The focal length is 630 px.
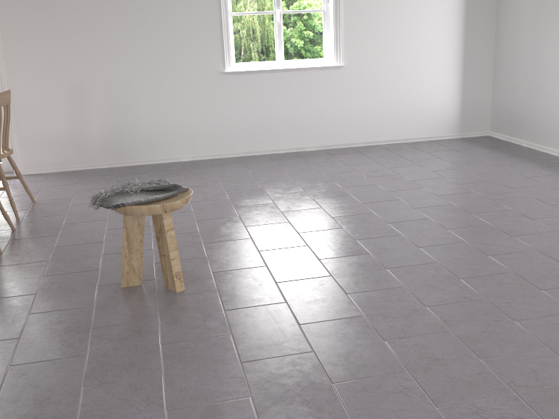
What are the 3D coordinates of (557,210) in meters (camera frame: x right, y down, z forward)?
(1.89, 0.01, 4.27)

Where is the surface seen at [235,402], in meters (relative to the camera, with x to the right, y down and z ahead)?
(-0.16, 0.69, 2.26)

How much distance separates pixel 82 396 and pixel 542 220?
307 cm

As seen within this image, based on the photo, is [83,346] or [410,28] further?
[410,28]

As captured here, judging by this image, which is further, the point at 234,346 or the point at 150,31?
the point at 150,31

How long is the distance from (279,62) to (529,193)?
2969 millimetres

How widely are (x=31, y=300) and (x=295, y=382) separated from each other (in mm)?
1580

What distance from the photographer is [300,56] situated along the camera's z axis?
660cm

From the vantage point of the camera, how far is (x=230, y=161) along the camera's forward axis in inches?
248

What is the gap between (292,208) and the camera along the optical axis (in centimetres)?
462

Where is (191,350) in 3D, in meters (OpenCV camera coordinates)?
(-0.37, 0.59, 2.64)

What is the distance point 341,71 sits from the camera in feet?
21.4

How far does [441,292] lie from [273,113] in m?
3.78

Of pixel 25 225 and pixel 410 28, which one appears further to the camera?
pixel 410 28

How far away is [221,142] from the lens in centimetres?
646

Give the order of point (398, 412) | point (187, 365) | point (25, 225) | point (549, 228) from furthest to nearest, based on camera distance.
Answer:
point (25, 225) → point (549, 228) → point (187, 365) → point (398, 412)

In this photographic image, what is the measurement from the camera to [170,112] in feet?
20.6

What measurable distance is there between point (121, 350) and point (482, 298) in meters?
1.67

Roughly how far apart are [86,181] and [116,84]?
40.5 inches

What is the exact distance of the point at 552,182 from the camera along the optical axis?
4.99 m

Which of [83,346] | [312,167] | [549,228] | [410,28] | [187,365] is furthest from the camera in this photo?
[410,28]

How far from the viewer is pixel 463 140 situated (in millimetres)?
6822

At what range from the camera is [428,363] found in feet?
8.03
